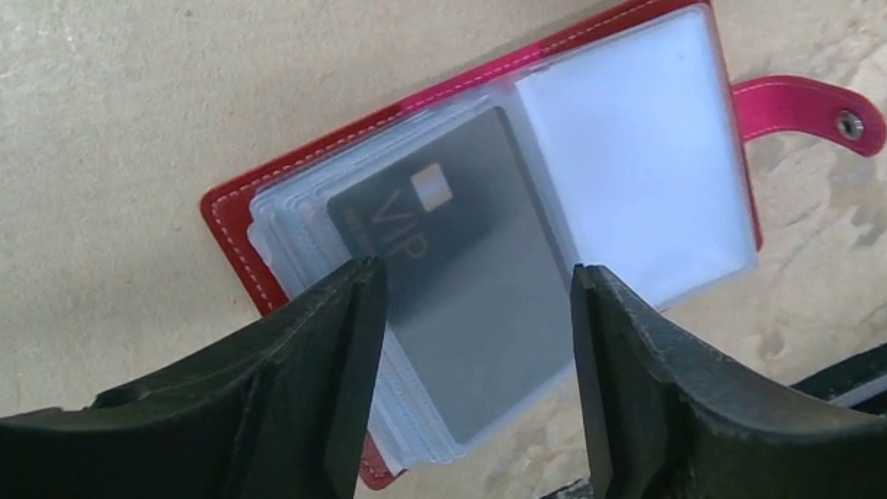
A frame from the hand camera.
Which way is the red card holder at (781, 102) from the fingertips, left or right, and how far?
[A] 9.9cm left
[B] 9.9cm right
[B] 9.9cm right
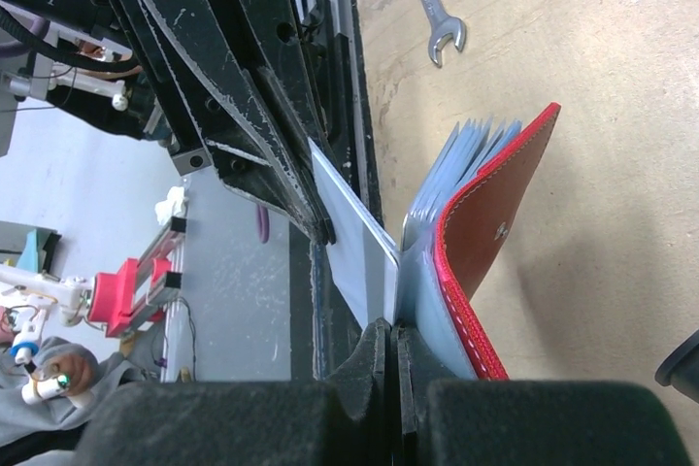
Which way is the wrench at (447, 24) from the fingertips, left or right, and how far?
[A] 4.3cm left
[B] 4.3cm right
[B] 4.3cm right
